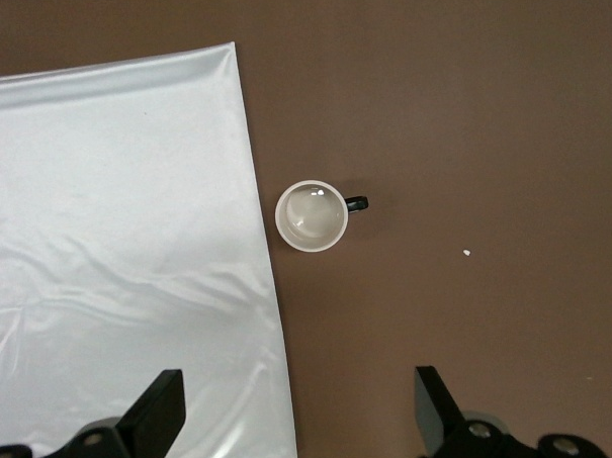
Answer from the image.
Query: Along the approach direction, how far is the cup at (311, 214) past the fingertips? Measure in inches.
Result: about 17.5 in
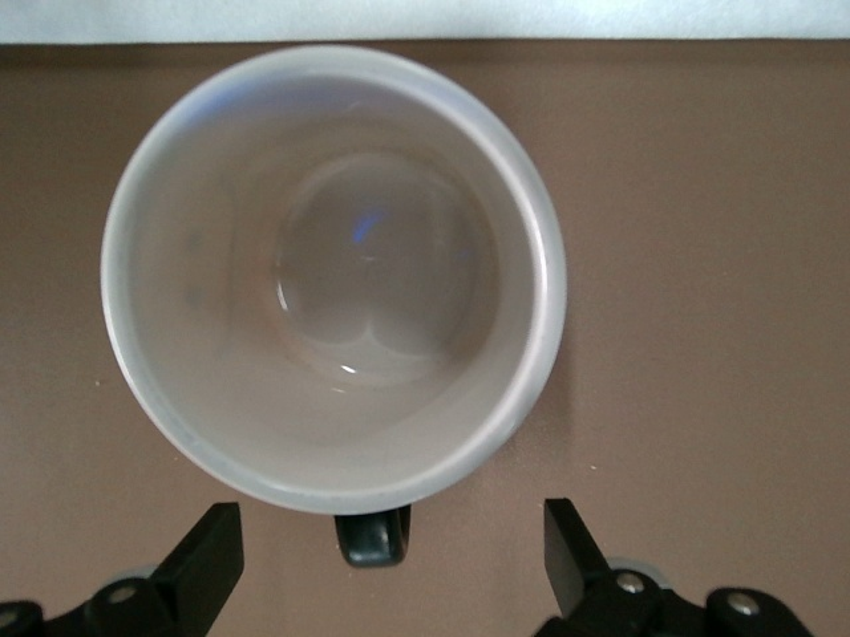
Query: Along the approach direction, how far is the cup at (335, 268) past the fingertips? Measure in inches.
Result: about 1.4 in
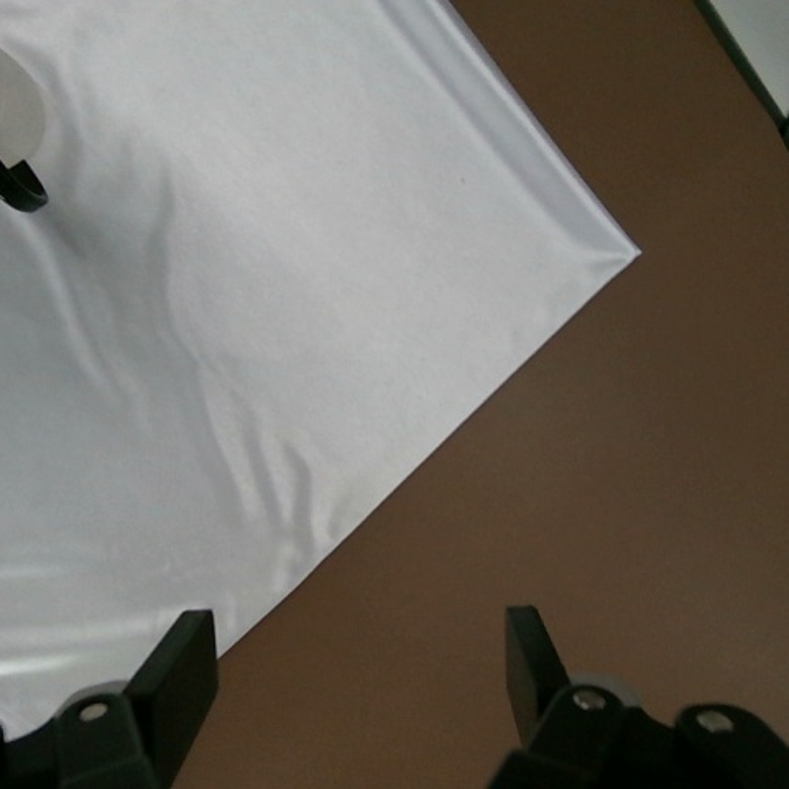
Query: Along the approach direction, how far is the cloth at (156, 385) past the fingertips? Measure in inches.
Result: about 13.9 in
